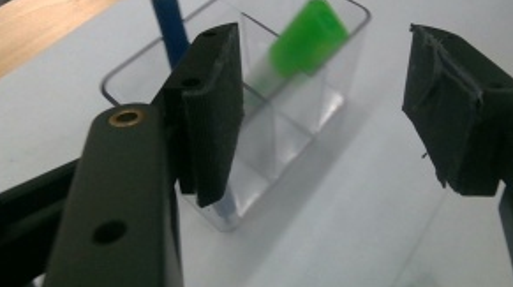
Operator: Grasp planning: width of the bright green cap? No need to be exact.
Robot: 22 mm
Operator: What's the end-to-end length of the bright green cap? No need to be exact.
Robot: 37 mm
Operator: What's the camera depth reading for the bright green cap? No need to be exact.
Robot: 167 mm
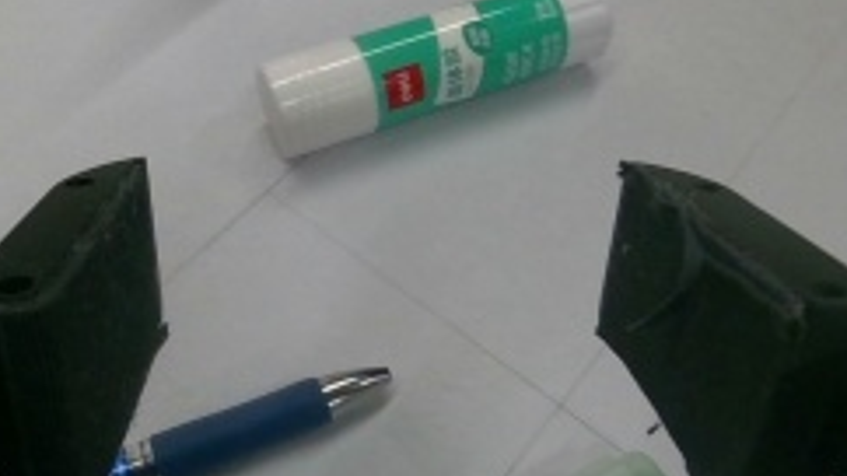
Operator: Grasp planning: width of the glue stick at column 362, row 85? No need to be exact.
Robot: 23 mm
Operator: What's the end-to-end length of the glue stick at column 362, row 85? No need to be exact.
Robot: 96 mm
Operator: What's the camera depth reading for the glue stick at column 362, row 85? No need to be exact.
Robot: 194 mm
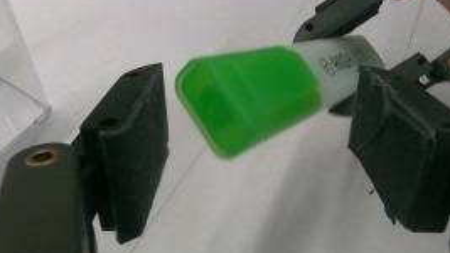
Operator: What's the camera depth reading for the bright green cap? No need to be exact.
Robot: 98 mm
